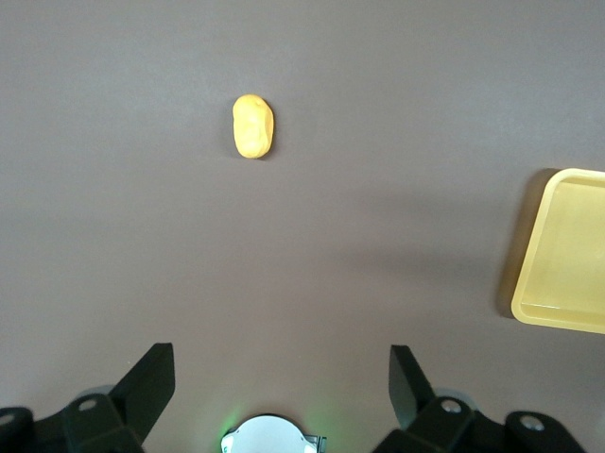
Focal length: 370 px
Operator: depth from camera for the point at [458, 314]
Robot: Looking through the camera, the point at [458, 314] is about 62.2 centimeters away.
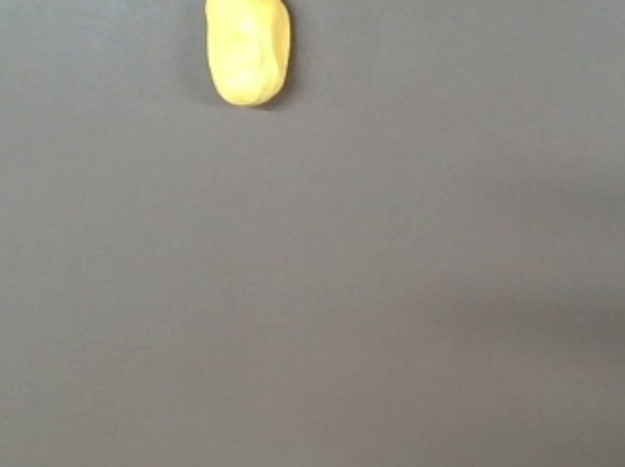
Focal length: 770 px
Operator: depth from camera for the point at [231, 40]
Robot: Looking through the camera, the point at [231, 40] is about 52.4 centimeters away.
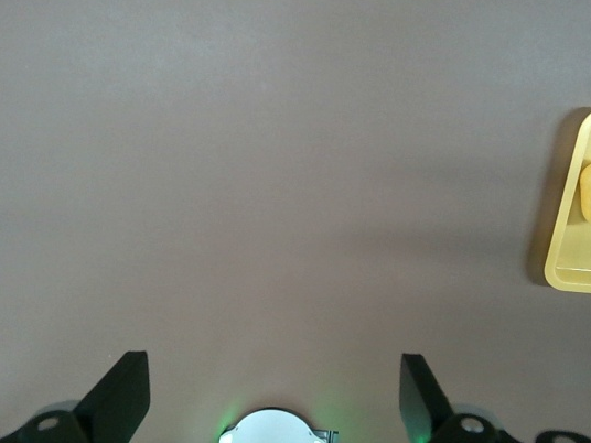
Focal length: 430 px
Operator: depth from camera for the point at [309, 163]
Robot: Looking through the camera, the point at [309, 163] is about 59.1 centimeters away.
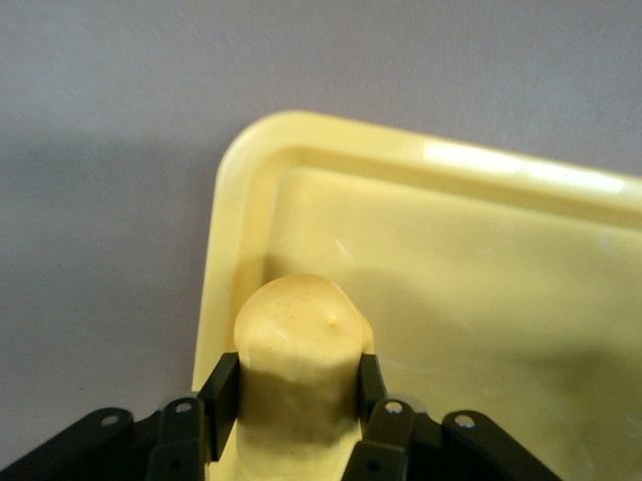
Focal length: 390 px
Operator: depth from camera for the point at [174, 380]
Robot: Looking through the camera, the point at [174, 380] is about 22.4 centimeters away.
